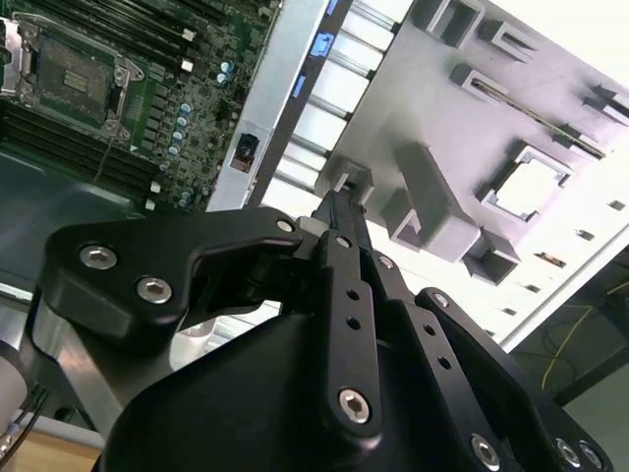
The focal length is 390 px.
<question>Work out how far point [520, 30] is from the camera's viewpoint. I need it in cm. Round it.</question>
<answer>Roughly 30 cm.</answer>
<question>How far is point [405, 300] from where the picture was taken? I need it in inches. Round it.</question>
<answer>4 in, roughly.</answer>
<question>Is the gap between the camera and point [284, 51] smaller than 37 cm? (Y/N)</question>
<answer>Y</answer>
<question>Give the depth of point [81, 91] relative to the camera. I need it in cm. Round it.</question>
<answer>Estimated at 32 cm.</answer>
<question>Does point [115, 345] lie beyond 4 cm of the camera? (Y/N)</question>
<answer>Y</answer>
